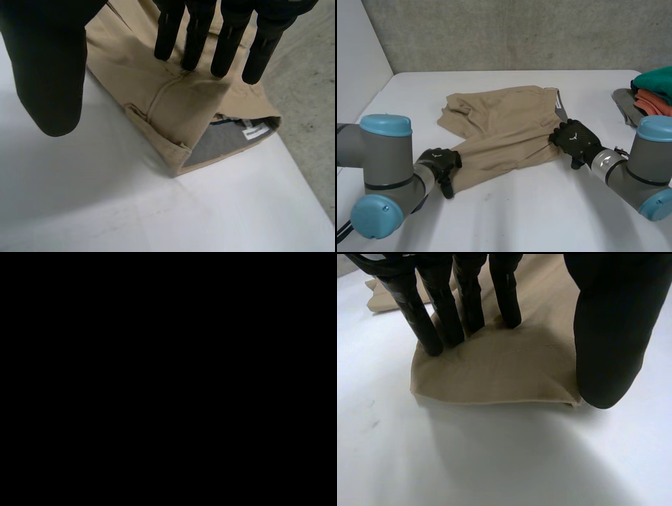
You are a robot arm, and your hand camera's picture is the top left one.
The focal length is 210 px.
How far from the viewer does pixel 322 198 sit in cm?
49.5

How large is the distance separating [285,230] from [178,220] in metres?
0.23

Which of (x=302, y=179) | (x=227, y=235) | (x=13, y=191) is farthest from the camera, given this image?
(x=302, y=179)

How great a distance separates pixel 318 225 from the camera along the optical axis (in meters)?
0.43

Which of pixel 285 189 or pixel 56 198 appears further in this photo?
pixel 285 189

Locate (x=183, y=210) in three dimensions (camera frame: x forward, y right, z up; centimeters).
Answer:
(25.6, 2.3, -10.8)

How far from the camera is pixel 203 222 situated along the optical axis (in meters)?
0.26

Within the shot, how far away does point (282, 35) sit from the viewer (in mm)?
570

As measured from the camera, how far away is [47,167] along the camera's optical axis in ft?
0.64

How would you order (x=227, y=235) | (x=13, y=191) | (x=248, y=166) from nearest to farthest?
(x=13, y=191) → (x=227, y=235) → (x=248, y=166)

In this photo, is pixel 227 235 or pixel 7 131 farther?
pixel 227 235

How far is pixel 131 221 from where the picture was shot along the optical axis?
21.5 centimetres

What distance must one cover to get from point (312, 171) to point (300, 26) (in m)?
0.38

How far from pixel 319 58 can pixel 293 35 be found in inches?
3.69

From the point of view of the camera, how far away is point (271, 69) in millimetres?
586

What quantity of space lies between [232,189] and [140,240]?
0.18m

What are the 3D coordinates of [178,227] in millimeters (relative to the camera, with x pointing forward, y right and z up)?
(241, 15, -121)

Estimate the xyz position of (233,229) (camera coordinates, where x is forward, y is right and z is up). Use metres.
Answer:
(0.286, 0.095, -0.147)

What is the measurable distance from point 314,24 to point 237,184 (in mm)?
478

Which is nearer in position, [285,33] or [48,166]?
[48,166]

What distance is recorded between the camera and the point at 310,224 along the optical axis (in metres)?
0.41

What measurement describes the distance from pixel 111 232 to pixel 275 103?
54.5 centimetres

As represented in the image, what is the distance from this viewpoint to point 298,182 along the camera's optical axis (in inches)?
18.50
